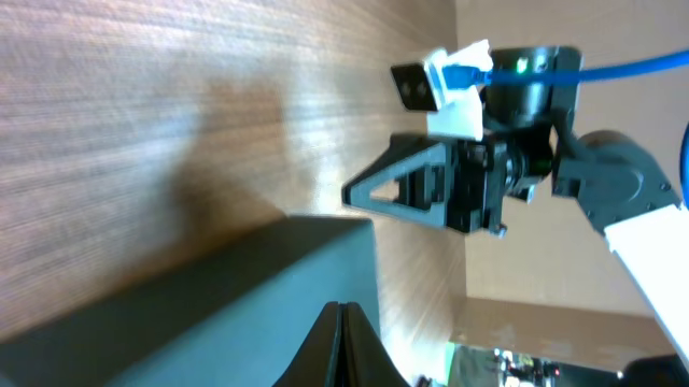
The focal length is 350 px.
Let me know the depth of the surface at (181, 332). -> Close to 5.4 in.
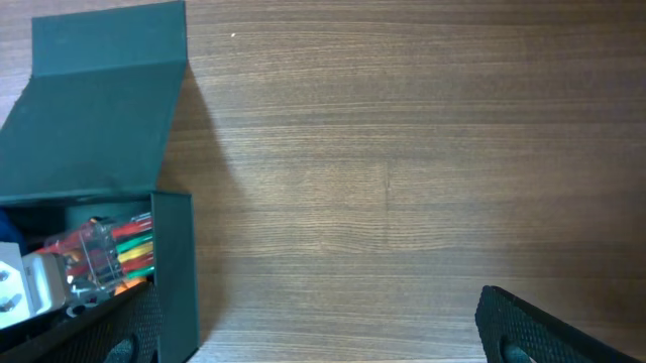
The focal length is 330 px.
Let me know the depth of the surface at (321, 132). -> Close to 15.2 in.
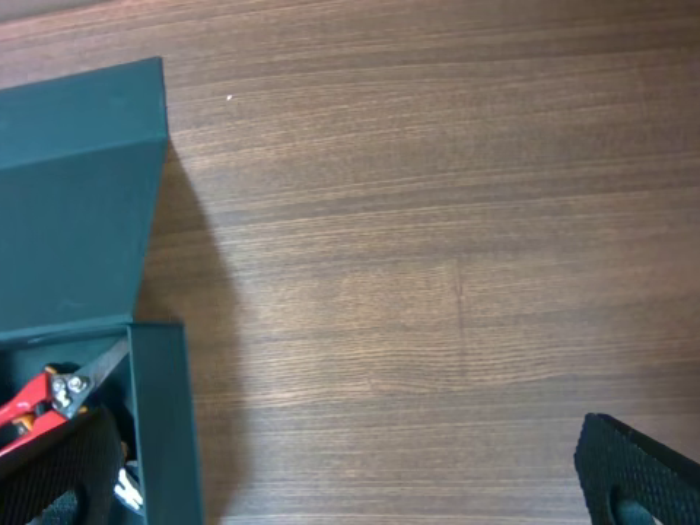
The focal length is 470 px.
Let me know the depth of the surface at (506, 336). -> Close to 14.6 in.
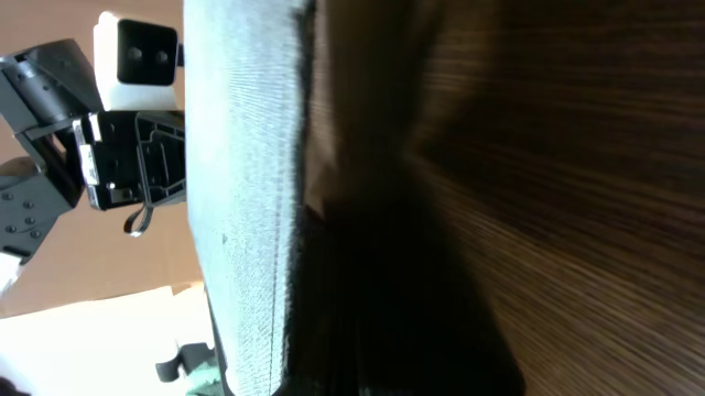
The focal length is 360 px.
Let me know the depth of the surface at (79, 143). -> Close to 9.0 in.
